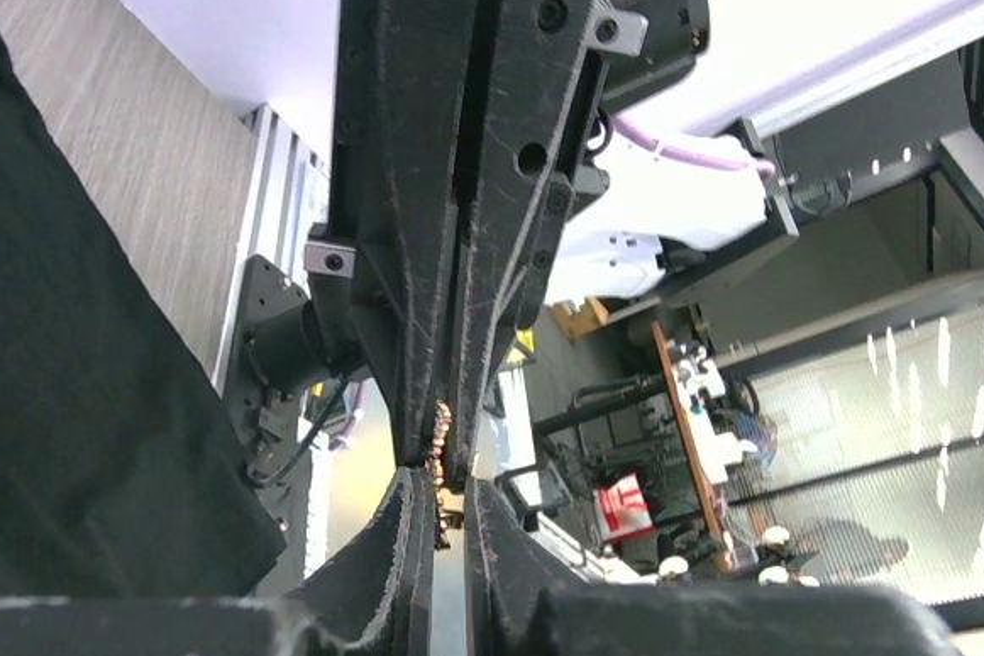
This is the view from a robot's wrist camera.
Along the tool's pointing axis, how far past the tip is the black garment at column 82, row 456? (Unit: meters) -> About 0.132 m, forward only.
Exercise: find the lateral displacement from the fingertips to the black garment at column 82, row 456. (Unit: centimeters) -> Approximately 20.8 cm to the left.
